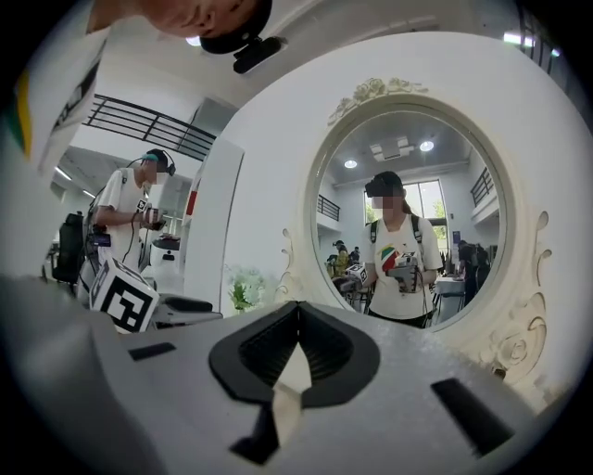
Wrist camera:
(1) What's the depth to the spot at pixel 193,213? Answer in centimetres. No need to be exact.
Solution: Roughly 75 cm from the viewpoint.
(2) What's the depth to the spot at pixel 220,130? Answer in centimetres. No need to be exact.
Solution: Roughly 336 cm from the viewpoint.
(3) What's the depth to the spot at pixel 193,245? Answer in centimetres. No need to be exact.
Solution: Roughly 74 cm from the viewpoint.
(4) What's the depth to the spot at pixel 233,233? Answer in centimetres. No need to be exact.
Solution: Roughly 81 cm from the viewpoint.
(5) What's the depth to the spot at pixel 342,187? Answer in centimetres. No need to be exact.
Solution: Roughly 36 cm from the viewpoint.
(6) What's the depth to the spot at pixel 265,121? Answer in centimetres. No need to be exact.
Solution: Roughly 84 cm from the viewpoint.
